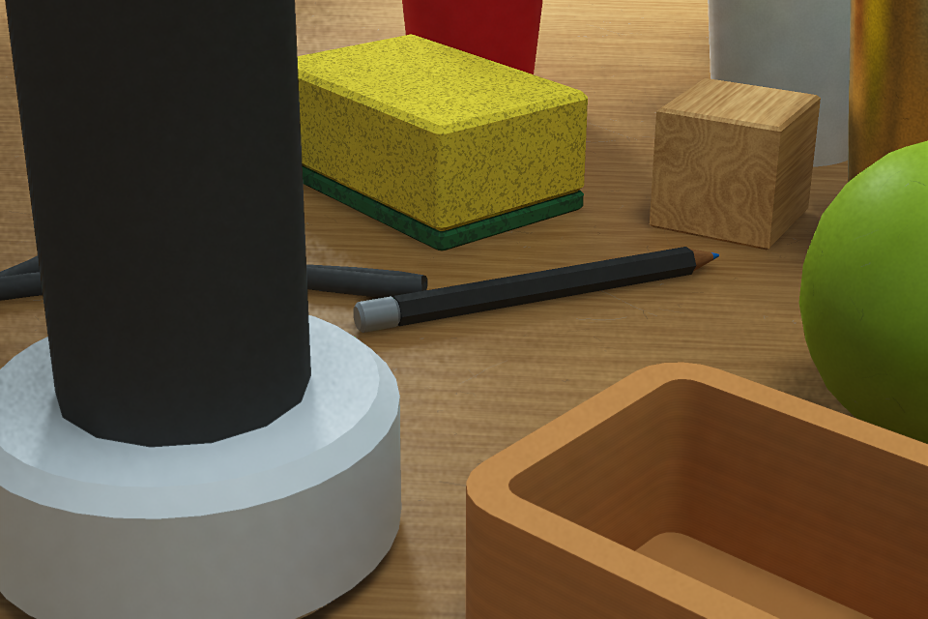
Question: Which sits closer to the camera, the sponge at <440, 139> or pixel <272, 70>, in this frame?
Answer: pixel <272, 70>

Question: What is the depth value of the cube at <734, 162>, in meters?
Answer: 0.442

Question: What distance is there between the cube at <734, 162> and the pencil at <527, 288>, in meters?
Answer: 0.082

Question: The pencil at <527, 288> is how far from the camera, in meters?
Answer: 0.407

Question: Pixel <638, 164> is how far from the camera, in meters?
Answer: 0.518

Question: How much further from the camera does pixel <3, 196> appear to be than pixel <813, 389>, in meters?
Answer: 0.119

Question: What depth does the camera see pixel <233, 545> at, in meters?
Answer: 0.262

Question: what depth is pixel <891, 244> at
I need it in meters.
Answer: 0.306

